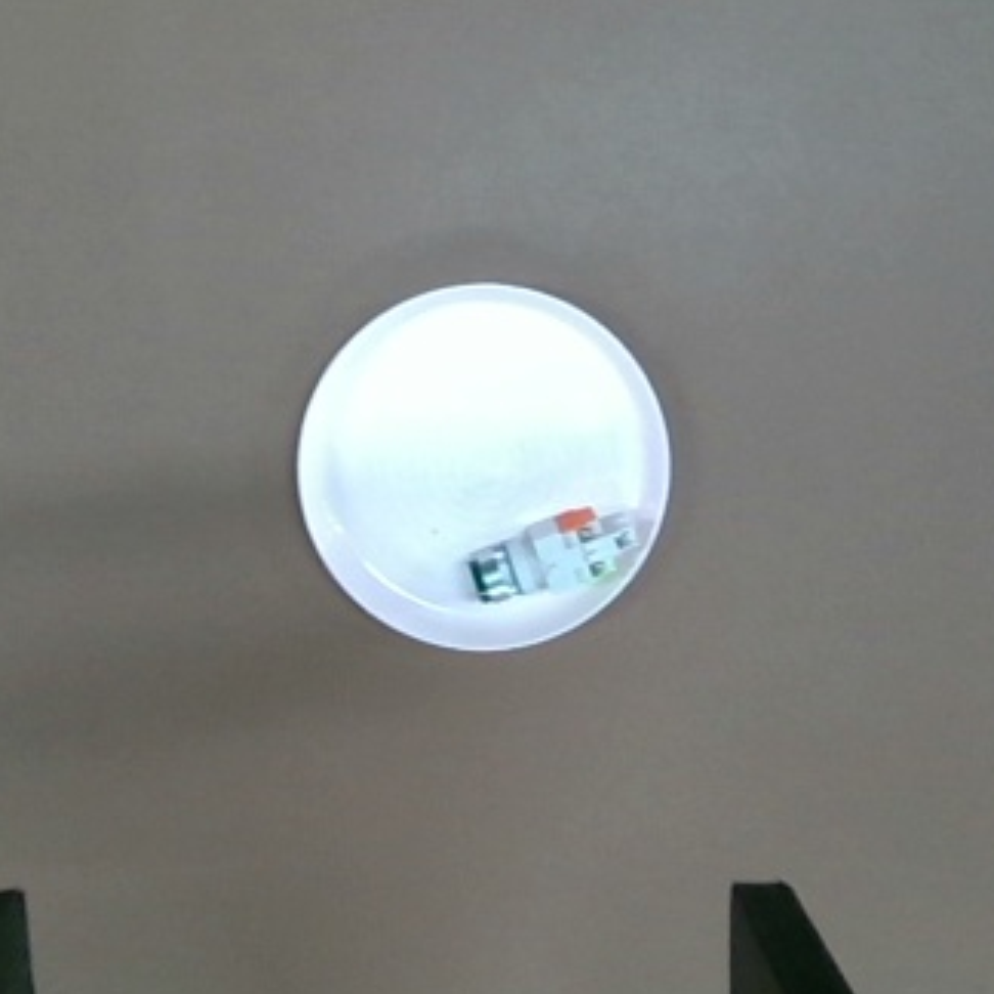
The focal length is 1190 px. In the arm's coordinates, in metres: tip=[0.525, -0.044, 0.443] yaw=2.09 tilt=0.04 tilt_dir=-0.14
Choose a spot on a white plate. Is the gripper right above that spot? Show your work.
White plate: at (483, 409)
Where the gripper would land: (447, 468)
Offset right in the picture ≈ 0.019 m
Offset up in the picture ≈ 0.029 m
Picture right, in the arm's axes = (cos(yaw), sin(yaw)) = (cos(2.09), sin(2.09)) = (-0.496, 0.868)
Picture up, in the arm's axes = (-sin(yaw), cos(yaw)) = (-0.868, -0.496)
Move = offset right × picture right + offset up × picture up = 0.019 × (-0.496, 0.868) + 0.029 × (-0.868, -0.496) = (-0.035, 0.002) m
Target = tip + move = (0.525, -0.044) + (-0.035, 0.002) = (0.490, -0.042) m
Length of the move = √((-0.035)² + 0.002²) = 0.035 m
Lined up (within 0.02 m)? 0.035 ≥ 0.02, so no
